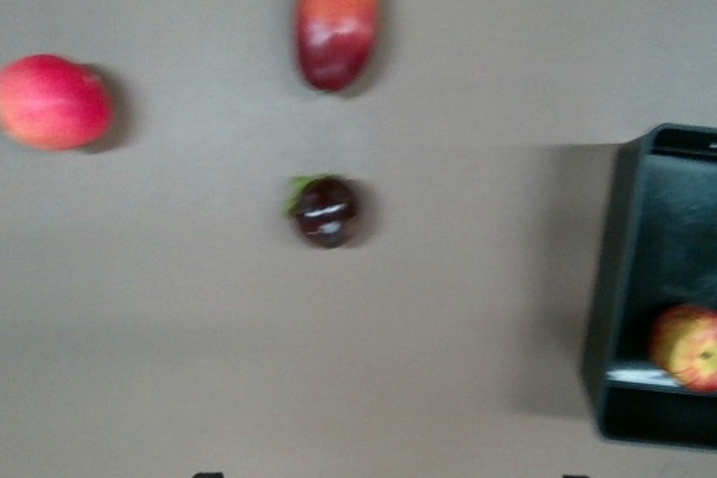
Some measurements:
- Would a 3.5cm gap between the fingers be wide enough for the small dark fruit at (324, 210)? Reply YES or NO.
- NO
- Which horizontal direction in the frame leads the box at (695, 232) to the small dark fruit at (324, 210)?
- Left
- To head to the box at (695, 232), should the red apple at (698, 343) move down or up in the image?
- Up
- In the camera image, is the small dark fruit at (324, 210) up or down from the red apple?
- Up
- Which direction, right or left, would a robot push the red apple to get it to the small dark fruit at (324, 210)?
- Left
